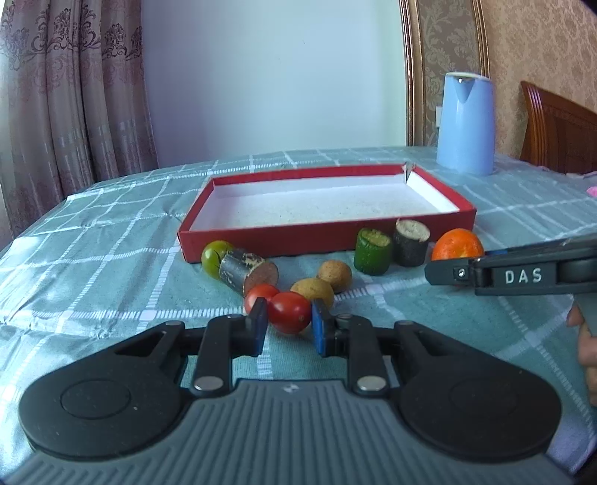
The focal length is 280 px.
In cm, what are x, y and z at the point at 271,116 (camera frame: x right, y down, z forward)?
(-8.8, -53.2, 115.9)

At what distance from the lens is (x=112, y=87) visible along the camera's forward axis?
91.7 cm

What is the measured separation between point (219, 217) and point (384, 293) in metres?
0.230

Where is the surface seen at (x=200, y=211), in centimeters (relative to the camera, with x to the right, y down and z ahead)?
(-10.9, -3.0, 32.5)

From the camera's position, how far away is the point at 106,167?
90.2cm

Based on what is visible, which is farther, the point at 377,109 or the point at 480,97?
the point at 377,109

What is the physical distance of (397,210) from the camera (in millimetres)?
339

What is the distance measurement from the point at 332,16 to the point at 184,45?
2.249ft

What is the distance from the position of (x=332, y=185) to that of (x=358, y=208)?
0.278 feet

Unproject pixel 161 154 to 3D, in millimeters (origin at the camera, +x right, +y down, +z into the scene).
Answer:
(-668, -421, 1278)

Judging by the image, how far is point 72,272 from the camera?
245mm

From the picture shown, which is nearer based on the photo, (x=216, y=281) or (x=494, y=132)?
(x=216, y=281)

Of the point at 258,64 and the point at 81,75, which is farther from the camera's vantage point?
the point at 258,64

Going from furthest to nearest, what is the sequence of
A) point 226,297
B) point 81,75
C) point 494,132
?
point 81,75, point 494,132, point 226,297

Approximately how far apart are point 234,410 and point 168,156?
4.734ft

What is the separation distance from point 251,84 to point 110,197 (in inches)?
34.34

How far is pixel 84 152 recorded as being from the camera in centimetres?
79.1

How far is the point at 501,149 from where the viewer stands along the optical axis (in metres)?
0.990

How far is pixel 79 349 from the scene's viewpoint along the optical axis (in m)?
0.147

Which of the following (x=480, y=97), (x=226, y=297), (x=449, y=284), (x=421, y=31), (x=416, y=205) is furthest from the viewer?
(x=421, y=31)

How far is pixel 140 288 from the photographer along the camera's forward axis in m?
0.220

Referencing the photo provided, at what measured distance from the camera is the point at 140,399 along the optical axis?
0.049m

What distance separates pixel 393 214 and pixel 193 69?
1.201 m
